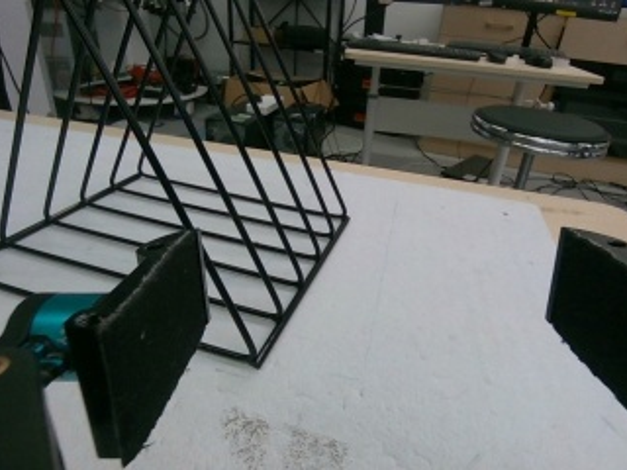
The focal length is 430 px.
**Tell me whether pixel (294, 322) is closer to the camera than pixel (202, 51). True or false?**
true

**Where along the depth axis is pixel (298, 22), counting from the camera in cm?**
310.6 cm

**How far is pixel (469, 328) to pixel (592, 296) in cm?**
15.1 cm

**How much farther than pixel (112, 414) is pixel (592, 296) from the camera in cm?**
2.1 cm

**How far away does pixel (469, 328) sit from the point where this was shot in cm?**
22.8 cm

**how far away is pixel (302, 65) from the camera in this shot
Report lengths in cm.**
312.5 cm

